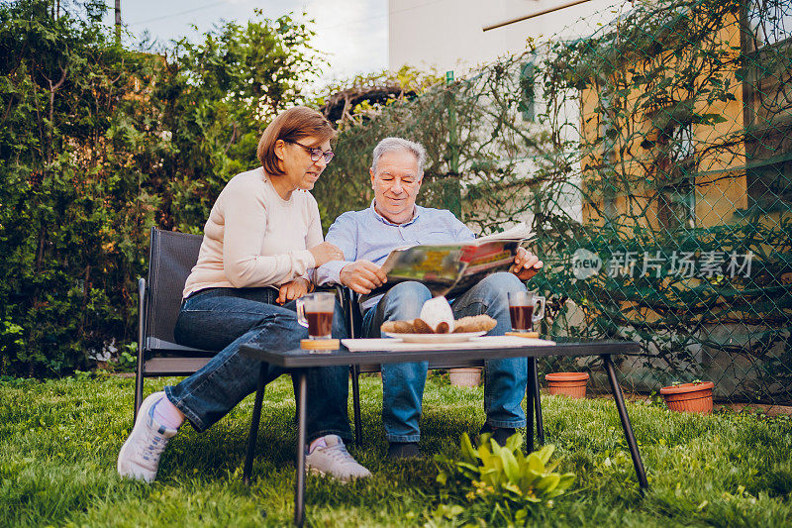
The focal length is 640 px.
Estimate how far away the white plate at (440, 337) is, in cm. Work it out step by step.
Edge pixels: (386, 336), (484, 335)
Real span ≈ 24.0 cm
Apparent span = √((484 - 386)² + (336 - 335)²) = 98 px
Depth = focal length · real span / apparent span = 640 · 24.0 / 98 = 156.7 cm
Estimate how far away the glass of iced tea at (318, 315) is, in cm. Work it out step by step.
Edge pixels: (316, 292), (316, 339)
Real span ≈ 11.7 cm
Apparent span = 339 - 292 = 47 px
Depth = focal length · real span / apparent span = 640 · 11.7 / 47 = 159.3 cm
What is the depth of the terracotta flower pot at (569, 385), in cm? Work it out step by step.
Edge pixels: (544, 378), (588, 378)
Real span ≈ 24.8 cm
Apparent span = 588 - 544 = 44 px
Depth = focal length · real span / apparent span = 640 · 24.8 / 44 = 360.7 cm
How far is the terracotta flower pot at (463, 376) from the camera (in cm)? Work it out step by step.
Edge pixels: (449, 378), (481, 377)
Real span ≈ 21.0 cm
Apparent span = √((481 - 449)² + (378 - 377)²) = 32 px
Depth = focal length · real span / apparent span = 640 · 21.0 / 32 = 420.0 cm
